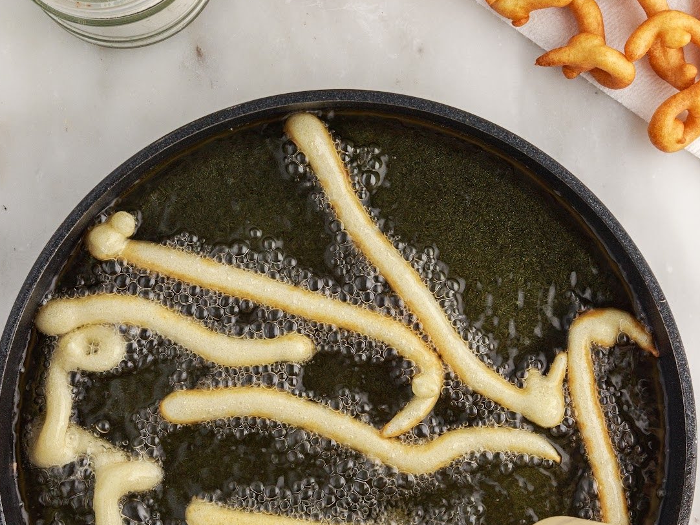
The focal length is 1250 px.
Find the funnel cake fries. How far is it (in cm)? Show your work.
Location: (349, 427)
Endpoints: (164, 399), (558, 458)
Size in pixels = sqrt((558 - 164)^2 + (458 - 399)^2) = 398 px
Actual size ≈ 15.8 cm
Distance = focal length * actual size / size in pixels = 1250 * 15.8 / 398 = 49.6 cm
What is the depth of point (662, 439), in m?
0.502
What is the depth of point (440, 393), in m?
0.499
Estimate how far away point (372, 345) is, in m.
0.502
